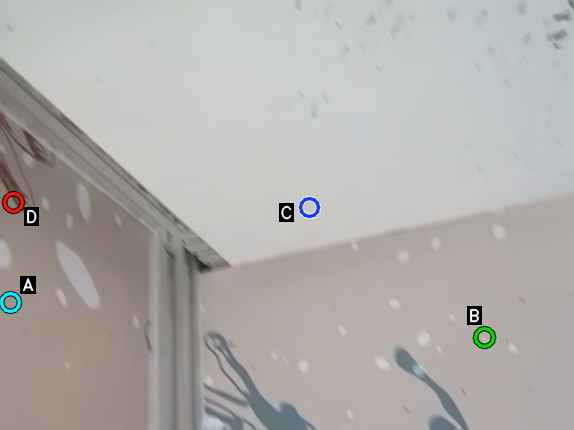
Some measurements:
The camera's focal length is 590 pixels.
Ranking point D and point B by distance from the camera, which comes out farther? point B
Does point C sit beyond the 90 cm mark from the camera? no
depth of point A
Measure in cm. 37.0
